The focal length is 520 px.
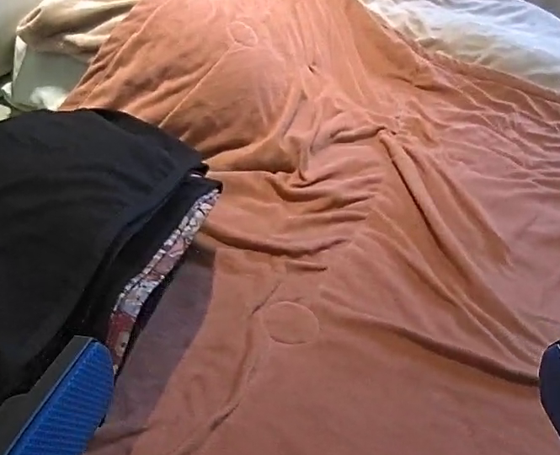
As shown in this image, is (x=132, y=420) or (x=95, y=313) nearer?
(x=95, y=313)

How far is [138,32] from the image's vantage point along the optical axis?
0.634 meters

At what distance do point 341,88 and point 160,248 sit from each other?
1.838ft

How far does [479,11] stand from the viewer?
1.245 meters

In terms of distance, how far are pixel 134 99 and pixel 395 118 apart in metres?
0.439

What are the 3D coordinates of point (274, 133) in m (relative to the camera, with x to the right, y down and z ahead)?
(-0.008, -0.125, 0.685)

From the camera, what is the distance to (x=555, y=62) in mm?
1041

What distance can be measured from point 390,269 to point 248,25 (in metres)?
0.422

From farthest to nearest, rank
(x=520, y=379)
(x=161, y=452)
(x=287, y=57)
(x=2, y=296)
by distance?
(x=287, y=57), (x=520, y=379), (x=161, y=452), (x=2, y=296)

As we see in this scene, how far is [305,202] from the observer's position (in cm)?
64.3

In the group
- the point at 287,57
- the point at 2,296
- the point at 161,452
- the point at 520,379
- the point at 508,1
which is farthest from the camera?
the point at 508,1

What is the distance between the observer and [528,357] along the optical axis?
492 mm

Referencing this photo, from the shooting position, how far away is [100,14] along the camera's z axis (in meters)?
0.654

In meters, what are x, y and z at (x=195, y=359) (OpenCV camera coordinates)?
(-0.075, 0.116, 0.443)

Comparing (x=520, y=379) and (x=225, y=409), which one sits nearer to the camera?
(x=225, y=409)

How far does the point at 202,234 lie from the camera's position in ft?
1.872

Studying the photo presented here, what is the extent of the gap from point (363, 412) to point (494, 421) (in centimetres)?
12.7

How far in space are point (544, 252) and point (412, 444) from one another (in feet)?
1.207

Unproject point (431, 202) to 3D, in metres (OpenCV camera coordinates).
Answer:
(0.200, -0.031, 0.665)

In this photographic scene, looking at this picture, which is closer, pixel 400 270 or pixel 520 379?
pixel 520 379

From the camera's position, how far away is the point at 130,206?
0.363m

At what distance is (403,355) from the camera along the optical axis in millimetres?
479

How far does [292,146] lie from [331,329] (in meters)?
0.285
